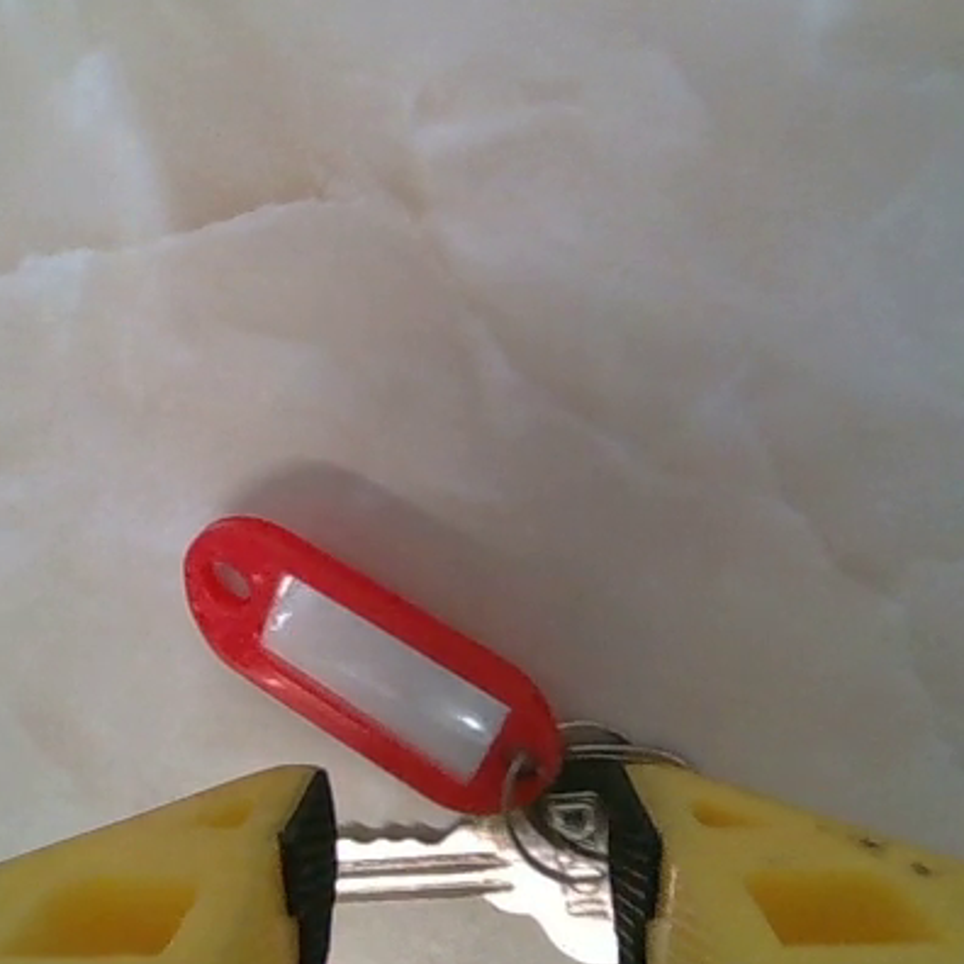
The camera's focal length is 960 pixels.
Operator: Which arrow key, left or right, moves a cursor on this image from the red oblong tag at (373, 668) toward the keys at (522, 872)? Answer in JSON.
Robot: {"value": "right"}
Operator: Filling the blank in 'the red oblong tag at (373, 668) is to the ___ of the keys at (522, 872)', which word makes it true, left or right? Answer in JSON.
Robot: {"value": "left"}
